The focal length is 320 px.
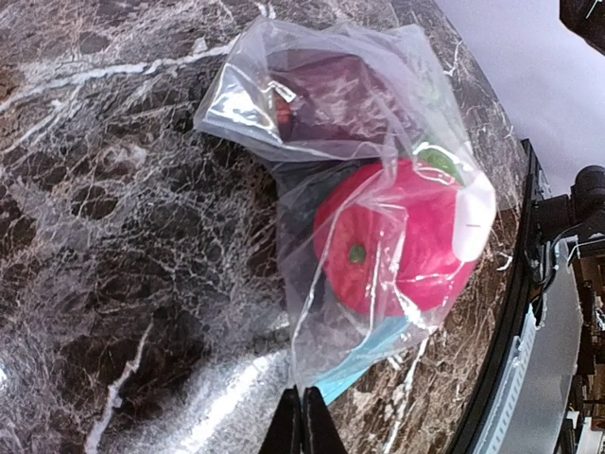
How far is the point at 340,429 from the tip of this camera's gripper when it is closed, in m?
0.091

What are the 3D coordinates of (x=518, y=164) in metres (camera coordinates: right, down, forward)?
(0.354, -0.101, 0.421)

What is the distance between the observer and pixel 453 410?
0.218m

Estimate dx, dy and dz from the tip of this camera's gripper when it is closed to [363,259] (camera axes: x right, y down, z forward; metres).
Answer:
(0.022, -0.043, 0.019)

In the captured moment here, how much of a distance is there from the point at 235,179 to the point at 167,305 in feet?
0.221

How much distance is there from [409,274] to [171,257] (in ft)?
0.311

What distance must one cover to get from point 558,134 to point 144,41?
0.680m

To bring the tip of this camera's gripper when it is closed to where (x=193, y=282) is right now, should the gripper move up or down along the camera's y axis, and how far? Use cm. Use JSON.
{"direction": "up", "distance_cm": 3.1}

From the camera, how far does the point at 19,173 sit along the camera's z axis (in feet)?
0.322

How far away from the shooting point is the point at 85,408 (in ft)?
0.316

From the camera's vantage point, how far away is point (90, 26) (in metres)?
0.122

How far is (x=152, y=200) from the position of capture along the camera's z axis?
13.0cm

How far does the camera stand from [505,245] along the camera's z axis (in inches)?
12.68

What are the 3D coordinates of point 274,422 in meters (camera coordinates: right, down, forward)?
(-0.005, 0.048, 0.071)

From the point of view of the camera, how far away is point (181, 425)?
11.6 centimetres

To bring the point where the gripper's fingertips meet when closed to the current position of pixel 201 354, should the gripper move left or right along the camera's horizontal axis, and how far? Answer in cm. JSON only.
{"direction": "left", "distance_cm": 4.2}

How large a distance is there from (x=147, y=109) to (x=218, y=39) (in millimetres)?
66

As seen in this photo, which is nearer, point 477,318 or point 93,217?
point 93,217

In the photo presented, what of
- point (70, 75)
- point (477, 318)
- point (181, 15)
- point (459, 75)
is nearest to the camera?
point (70, 75)

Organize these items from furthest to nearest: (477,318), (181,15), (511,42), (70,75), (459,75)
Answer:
(511,42) → (459,75) → (477,318) → (181,15) → (70,75)

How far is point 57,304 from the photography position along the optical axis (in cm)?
10.0

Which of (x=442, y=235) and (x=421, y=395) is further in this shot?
(x=421, y=395)

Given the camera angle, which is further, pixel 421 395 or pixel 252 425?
pixel 421 395

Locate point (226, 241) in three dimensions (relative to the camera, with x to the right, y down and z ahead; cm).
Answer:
(-3.1, 0.6, 14.5)

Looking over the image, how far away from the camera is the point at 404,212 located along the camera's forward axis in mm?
111

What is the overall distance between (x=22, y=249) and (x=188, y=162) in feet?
0.274

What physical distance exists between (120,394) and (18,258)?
68 millimetres
